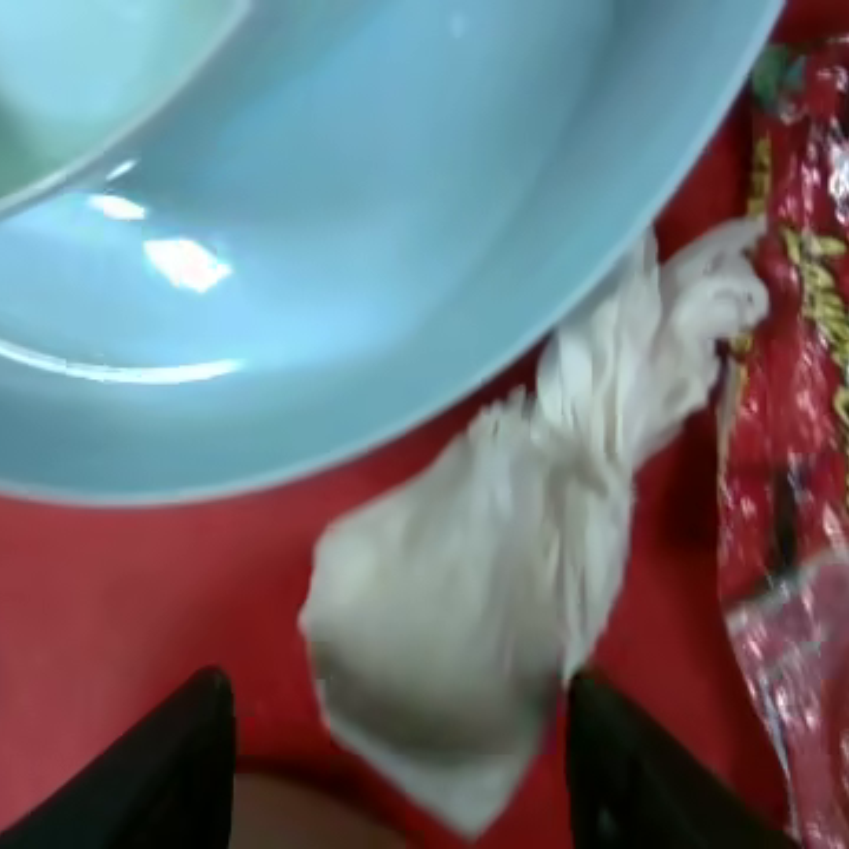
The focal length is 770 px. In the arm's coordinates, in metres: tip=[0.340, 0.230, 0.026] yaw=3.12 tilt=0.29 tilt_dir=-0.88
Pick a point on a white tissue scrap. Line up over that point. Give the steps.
White tissue scrap: at (470, 567)
Going straight down, the gripper lands at: (407, 675)
Offset right in the image ≈ 0.008 m
Offset up in the image ≈ 0.015 m
Image right, in the arm's axes = (cos(yaw), sin(yaw)) = (cos(3.12), sin(3.12)) = (-1.000, 0.022)
Image up, in the arm's axes = (-sin(yaw), cos(yaw)) = (-0.022, -1.000)
Move = offset right · image right + offset up · image up = 0.008 · (-1.000, 0.022) + 0.015 · (-0.022, -1.000) = (-0.008, -0.015) m
New position = tip + move = (0.340, 0.230) + (-0.008, -0.015) = (0.332, 0.215) m
Distance to move = √((-0.008)² + (-0.015)²) = 0.017 m
Lined up to begin with (within 0.02 m)? 0.017 < 0.02, so yes
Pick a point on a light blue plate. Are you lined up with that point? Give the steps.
Light blue plate: at (187, 333)
Going straight down, the gripper lands at: (407, 675)
Offset right in the image ≈ -0.041 m
Offset up in the image ≈ 0.042 m
Image right, in the arm's axes = (cos(yaw), sin(yaw)) = (cos(3.12), sin(3.12)) = (-1.000, 0.022)
Image up, in the arm's axes = (-sin(yaw), cos(yaw)) = (-0.022, -1.000)
Move = offset right · image right + offset up · image up = -0.041 · (-1.000, 0.022) + 0.042 · (-0.022, -1.000) = (0.040, -0.043) m
New position = tip + move = (0.340, 0.230) + (0.040, -0.043) = (0.380, 0.187) m
Distance to move = √(0.040² + (-0.043)²) = 0.059 m
Lined up (within 0.02 m)? 0.059 ≥ 0.02, so no
